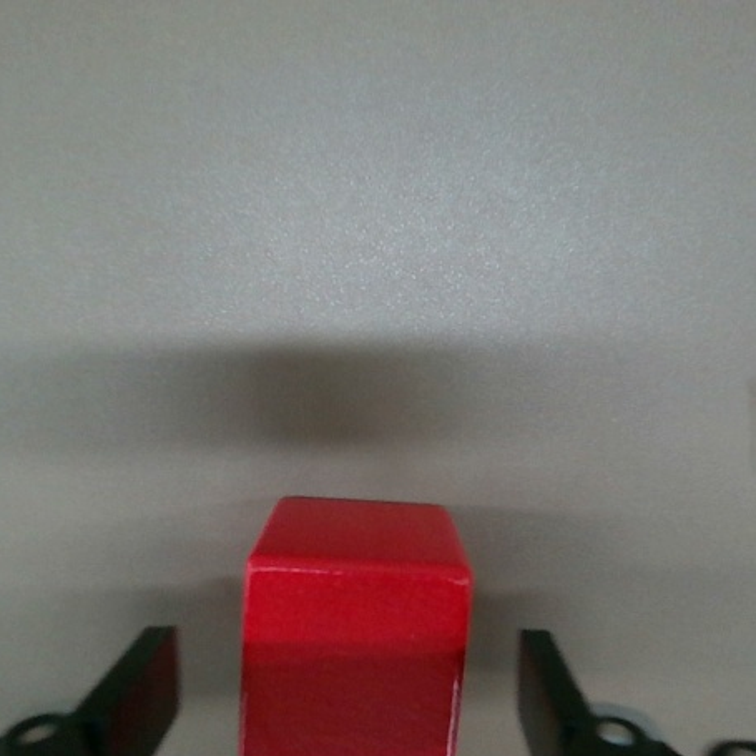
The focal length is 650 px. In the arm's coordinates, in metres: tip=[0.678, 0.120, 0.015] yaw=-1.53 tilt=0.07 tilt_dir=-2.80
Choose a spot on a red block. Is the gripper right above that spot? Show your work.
Red block: at (358, 630)
Going straight down, the gripper lands at: (348, 649)
Gap right in the image ≈ 0.004 m
Gap up in the image ≈ 0.016 m
Image right, in the arm's axes = (cos(yaw), sin(yaw)) = (cos(-1.53), sin(-1.53)) = (0.041, -0.999)
Image up, in the arm's axes = (-sin(yaw), cos(yaw)) = (0.999, 0.041)
Move = gap right × image right + gap up × image up = 0.004 × (0.041, -0.999) + 0.016 × (0.999, 0.041) = (0.016, -0.003) m
New position = tip + move = (0.678, 0.120) + (0.016, -0.003) = (0.694, 0.117) m
Length of the move = √(0.016² + (-0.003)²) = 0.016 m
Lined up (within 0.02 m)? 0.016 < 0.02, so yes
